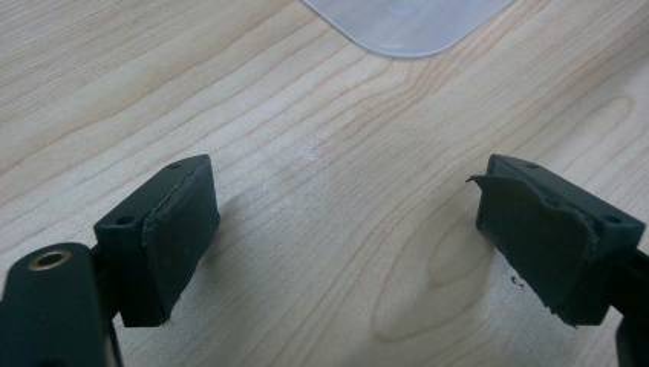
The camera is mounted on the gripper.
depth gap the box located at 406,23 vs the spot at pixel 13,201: 3.1 cm
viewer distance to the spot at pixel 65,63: 12.9 cm
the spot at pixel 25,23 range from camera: 13.7 cm
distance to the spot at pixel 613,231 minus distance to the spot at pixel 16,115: -5.7 cm
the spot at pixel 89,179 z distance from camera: 11.0 cm
